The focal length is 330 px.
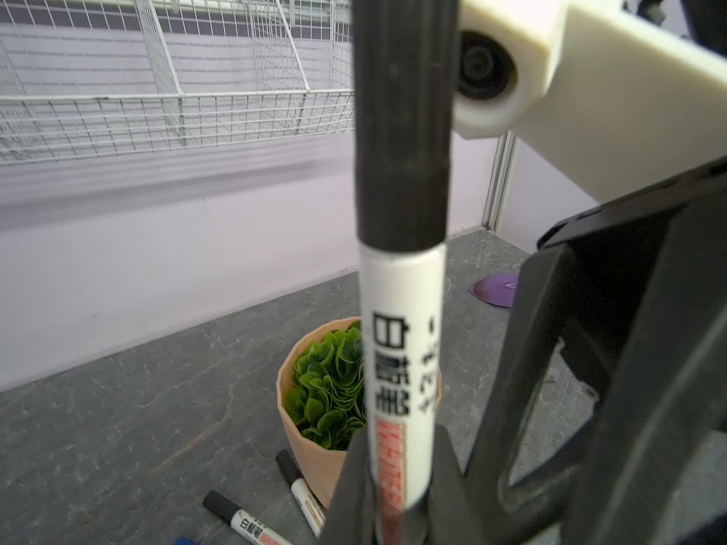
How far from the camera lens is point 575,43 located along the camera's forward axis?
6.9cm

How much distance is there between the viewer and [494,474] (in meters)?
0.083

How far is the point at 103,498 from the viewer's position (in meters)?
0.337

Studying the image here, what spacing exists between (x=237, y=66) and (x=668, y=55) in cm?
47.1

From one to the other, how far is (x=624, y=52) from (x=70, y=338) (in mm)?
605

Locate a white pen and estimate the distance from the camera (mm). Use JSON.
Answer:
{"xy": [400, 327], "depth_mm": 55}

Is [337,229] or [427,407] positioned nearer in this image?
[427,407]

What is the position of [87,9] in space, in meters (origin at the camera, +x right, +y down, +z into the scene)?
(-0.273, -0.246, 0.349)

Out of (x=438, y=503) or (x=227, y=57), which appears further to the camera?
(x=227, y=57)

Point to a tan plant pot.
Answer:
[308, 429]

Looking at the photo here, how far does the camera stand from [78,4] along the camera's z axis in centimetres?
34.5

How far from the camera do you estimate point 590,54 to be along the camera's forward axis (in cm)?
7.0

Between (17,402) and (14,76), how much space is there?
1.080ft

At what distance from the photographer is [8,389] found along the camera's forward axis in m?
0.444

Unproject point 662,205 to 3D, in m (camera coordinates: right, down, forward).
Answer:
(0.069, -0.014, 0.070)

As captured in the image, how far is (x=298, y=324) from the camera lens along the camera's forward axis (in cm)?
51.7

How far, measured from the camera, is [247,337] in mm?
498

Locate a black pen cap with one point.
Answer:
(400,97)

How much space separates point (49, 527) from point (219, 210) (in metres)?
0.344

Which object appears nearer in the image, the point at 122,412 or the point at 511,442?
the point at 511,442
